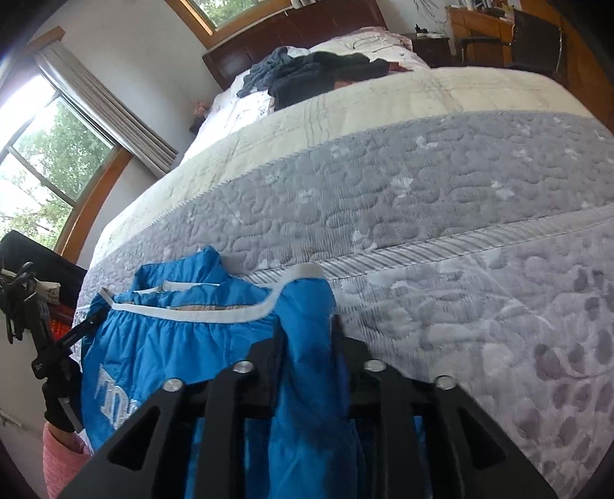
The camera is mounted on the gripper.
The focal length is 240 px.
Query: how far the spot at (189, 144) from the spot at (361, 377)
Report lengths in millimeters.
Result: My estimate is 2642 millimeters.
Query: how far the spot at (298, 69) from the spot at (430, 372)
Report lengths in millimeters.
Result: My estimate is 589 millimeters.
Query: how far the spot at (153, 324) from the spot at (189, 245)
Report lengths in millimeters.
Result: My estimate is 119 millimeters.
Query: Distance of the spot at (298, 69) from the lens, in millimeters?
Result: It's 407 millimeters away.
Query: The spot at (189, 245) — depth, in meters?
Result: Estimated at 0.276 meters.
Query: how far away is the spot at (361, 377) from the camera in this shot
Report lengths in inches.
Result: It's about 2.9 inches away.
